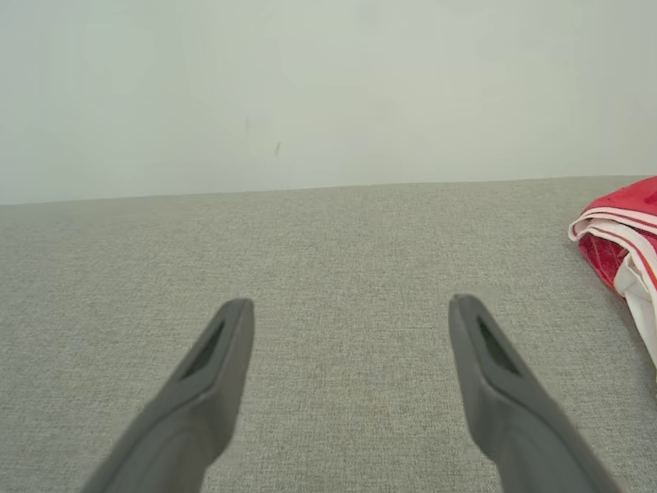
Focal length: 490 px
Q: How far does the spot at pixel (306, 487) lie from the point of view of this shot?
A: It's roughly 19.3 cm from the lens.
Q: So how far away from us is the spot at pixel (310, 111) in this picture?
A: The depth is 62.9 cm.
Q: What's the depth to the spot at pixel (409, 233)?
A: The spot at pixel (409, 233) sits about 36.6 cm away.
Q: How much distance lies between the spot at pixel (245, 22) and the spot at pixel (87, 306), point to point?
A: I'd say 40.8 cm.
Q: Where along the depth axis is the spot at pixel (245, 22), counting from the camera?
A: Roughly 59.4 cm.
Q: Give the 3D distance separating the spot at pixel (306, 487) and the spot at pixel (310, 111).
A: Estimated: 51.0 cm.
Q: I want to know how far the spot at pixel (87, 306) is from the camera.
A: Maybe 31.5 cm.
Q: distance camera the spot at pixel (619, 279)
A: Depth: 25.9 cm.
